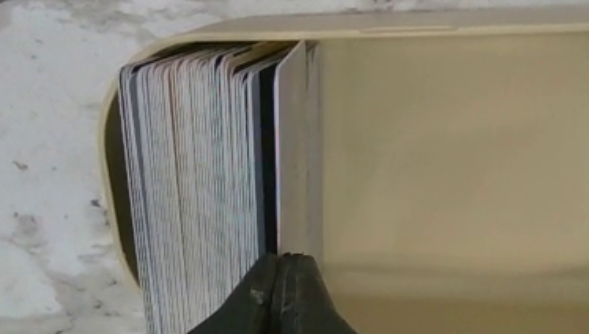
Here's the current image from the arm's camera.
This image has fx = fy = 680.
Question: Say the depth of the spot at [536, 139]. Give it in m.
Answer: 0.220 m.

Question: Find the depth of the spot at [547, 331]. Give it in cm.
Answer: 21.6 cm.

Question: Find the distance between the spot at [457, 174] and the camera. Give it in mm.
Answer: 230 mm.

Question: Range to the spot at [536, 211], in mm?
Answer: 228 mm.

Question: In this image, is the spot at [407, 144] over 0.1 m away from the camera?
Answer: Yes.

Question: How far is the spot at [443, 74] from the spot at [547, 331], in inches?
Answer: 3.5 in.

